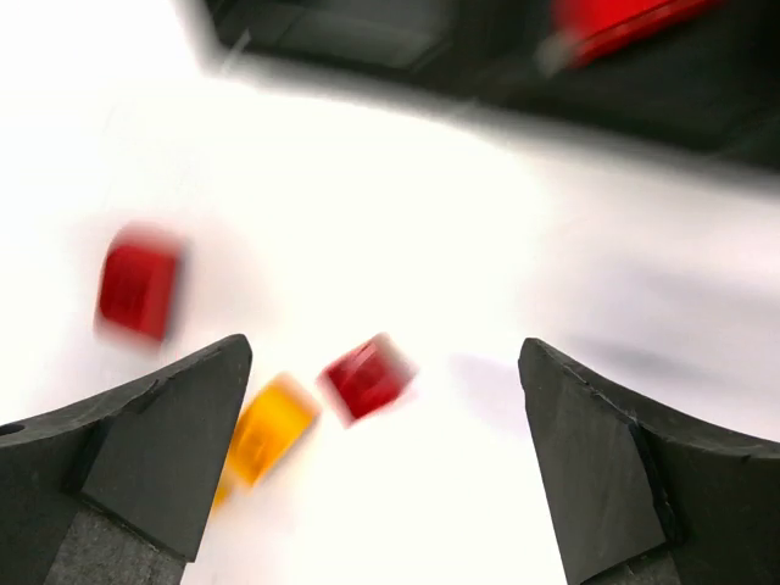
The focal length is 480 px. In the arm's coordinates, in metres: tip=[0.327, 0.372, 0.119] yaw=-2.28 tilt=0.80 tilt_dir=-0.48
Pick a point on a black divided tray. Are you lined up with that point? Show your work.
Black divided tray: at (697, 85)
Where the gripper would land if it went straight down: (437, 305)
Offset right in the image ≈ 0.115 m
Offset up in the image ≈ 0.100 m
Image right, in the arm's axes = (cos(yaw), sin(yaw)) = (cos(-2.28), sin(-2.28)) = (-0.651, -0.759)
Image up, in the arm's axes = (-sin(yaw), cos(yaw)) = (0.759, -0.651)
Move = offset right × image right + offset up × image up = 0.115 × (-0.651, -0.759) + 0.100 × (0.759, -0.651) = (0.001, -0.152) m
Goal = tip + move = (0.327, 0.372) + (0.001, -0.152) = (0.328, 0.220) m
Length of the move = √(0.001² + (-0.152)²) = 0.152 m
Lined up (within 0.02 m)? 0.152 ≥ 0.02, so no
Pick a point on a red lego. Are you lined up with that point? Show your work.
Red lego: at (369, 377)
Where the gripper would land if it went straight down: (437, 305)
Offset right in the image ≈ -0.031 m
Offset up in the image ≈ -0.035 m
Image right, in the arm's axes = (cos(yaw), sin(yaw)) = (cos(-2.28), sin(-2.28)) = (-0.651, -0.759)
Image up, in the arm's axes = (-sin(yaw), cos(yaw)) = (0.759, -0.651)
Move = offset right × image right + offset up × image up = -0.031 × (-0.651, -0.759) + (-0.035) × (0.759, -0.651) = (-0.006, 0.046) m
Goal = tip + move = (0.327, 0.372) + (-0.006, 0.046) = (0.321, 0.418) m
Length of the move = √((-0.006)² + 0.046²) = 0.046 m
Lined up (within 0.02 m)? 0.046 ≥ 0.02, so no
